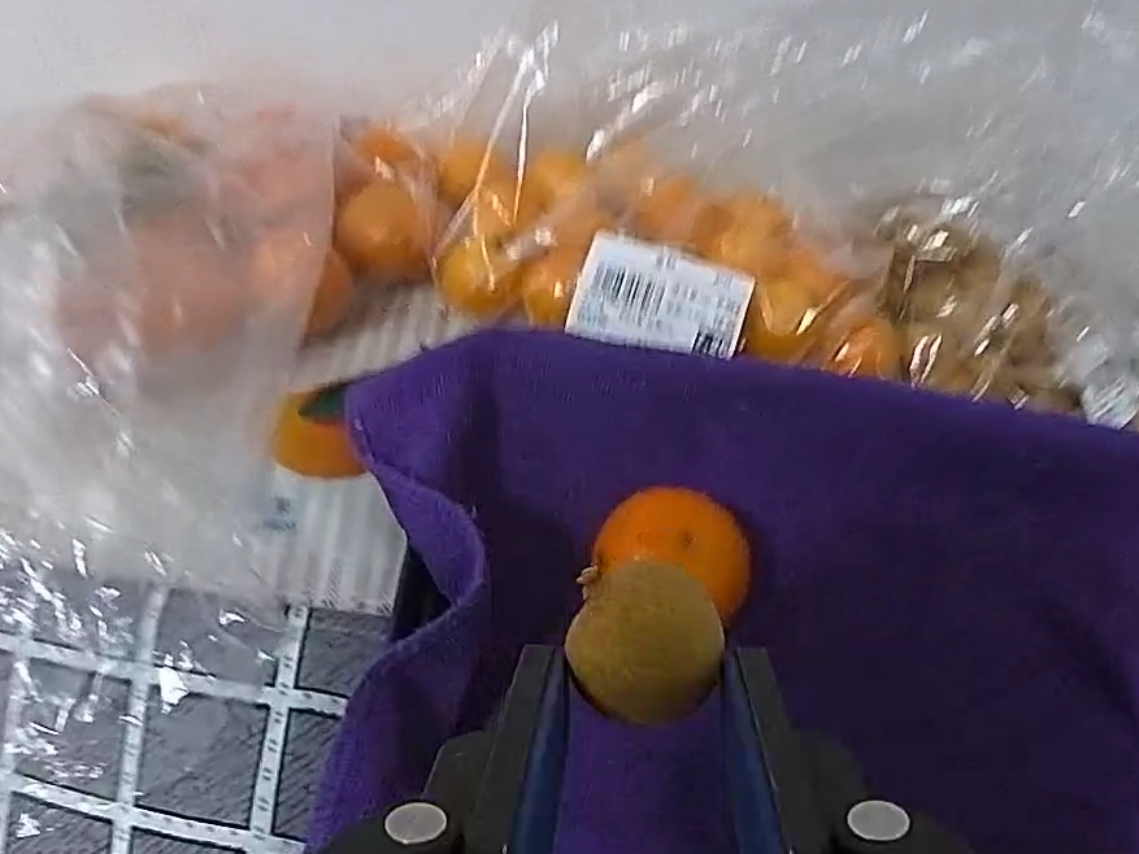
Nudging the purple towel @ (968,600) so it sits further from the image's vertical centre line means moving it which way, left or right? right
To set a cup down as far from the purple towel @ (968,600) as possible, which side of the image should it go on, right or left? left
